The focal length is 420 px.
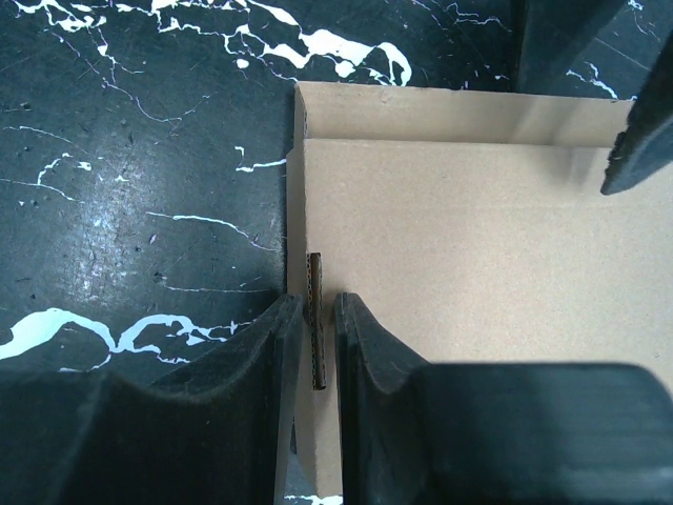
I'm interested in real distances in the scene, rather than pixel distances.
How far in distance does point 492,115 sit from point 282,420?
15.5cm

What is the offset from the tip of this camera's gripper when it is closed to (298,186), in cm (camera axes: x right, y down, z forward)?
(-0.7, -4.3, 0.6)

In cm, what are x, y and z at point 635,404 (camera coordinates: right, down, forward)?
(2.3, 1.2, 3.2)

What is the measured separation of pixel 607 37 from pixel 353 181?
0.173 meters

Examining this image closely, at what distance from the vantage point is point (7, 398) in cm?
3.3

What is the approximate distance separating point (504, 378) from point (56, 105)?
180 mm

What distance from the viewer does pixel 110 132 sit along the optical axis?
15.7 centimetres

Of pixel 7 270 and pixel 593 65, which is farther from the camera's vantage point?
pixel 593 65

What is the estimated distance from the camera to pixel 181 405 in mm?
44

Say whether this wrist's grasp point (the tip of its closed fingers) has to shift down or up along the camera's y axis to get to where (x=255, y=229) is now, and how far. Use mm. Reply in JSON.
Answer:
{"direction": "up", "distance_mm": 28}

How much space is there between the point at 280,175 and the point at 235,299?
0.055 metres

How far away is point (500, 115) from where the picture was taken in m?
0.186

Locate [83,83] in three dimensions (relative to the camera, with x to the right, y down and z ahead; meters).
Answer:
(-0.095, -0.065, 0.154)

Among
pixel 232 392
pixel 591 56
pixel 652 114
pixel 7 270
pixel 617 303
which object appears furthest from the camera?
pixel 591 56

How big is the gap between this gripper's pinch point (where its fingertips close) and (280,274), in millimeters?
32

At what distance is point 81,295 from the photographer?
0.156 metres

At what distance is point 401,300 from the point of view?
0.506 ft

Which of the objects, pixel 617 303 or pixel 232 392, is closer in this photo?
pixel 232 392

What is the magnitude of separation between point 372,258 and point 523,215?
6.6 cm

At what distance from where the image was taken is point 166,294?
0.538 feet

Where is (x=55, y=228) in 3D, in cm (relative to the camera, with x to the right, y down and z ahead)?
(-10.6, -1.0, 15.3)

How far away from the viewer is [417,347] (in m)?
0.157

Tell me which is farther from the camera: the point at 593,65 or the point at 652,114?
the point at 593,65

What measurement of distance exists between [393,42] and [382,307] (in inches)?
4.68

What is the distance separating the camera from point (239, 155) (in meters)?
0.169

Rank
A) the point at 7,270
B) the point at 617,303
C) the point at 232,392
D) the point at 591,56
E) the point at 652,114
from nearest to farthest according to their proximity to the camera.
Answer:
the point at 232,392, the point at 652,114, the point at 7,270, the point at 617,303, the point at 591,56

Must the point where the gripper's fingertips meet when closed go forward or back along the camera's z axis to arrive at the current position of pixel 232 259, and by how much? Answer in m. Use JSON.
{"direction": "forward", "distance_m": 0.021}
